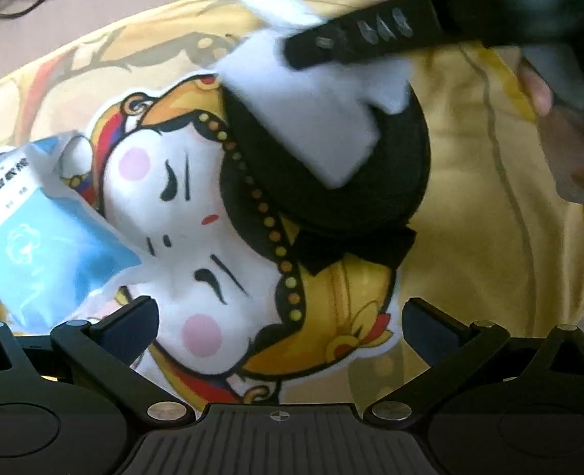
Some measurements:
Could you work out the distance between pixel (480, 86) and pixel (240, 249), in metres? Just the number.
0.215
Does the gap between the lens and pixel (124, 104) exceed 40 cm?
no
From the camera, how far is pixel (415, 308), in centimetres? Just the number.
12.5
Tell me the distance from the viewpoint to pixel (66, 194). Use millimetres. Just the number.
173
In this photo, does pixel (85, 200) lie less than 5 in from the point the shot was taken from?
no
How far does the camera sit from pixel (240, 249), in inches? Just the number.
8.0
